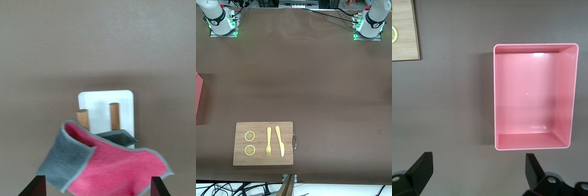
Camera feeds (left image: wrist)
Verify: TCP axis passes within 1.5 cm of the cloth seen at (109, 172). -> no
What is the depth gap between the gripper fingertips and the cloth seen at (109, 172), along the approach direction only? No need to be exact. Tell me briefly. -> Approx. 8 cm.
